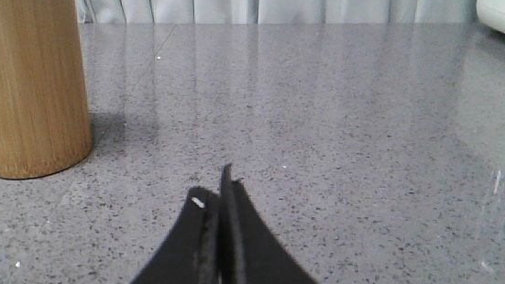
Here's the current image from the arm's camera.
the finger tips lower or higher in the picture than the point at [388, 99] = lower
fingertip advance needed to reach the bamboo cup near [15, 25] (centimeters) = 18
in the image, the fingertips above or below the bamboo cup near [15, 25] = below
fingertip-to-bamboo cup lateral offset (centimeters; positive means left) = +12
